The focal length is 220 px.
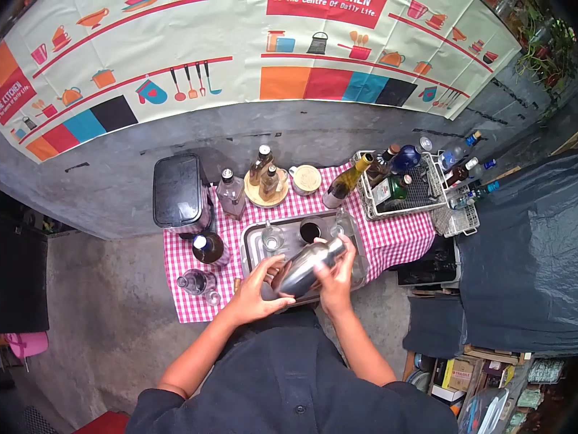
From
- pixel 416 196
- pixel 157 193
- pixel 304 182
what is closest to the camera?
pixel 157 193

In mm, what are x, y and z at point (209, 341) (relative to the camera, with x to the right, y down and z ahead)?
(-146, 230, 346)

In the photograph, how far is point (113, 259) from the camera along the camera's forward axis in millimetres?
1264

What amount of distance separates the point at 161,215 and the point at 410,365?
195.7cm

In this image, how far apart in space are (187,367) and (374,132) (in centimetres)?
86.0

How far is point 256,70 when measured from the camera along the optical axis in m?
0.394

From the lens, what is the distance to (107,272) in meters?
1.248

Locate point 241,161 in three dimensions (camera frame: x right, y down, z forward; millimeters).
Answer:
(-163, -192, 743)

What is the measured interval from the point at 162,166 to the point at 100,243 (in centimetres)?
138.6

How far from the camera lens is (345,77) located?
0.442 m

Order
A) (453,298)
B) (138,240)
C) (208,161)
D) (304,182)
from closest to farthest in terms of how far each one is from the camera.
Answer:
(208,161) → (304,182) → (453,298) → (138,240)

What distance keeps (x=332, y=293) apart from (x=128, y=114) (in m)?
0.593

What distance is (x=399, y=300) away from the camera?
1.479 meters

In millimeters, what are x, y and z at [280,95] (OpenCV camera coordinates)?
(-20, -291, 480)

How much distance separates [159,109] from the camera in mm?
413

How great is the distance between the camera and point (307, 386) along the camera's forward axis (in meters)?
0.214

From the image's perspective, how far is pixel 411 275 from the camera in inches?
48.62

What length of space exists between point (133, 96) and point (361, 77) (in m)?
0.531

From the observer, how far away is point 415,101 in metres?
0.531

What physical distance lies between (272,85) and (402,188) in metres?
0.488

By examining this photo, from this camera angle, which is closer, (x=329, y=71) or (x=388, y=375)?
(x=388, y=375)

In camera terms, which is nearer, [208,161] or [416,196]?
[208,161]

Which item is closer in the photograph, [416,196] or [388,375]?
[388,375]
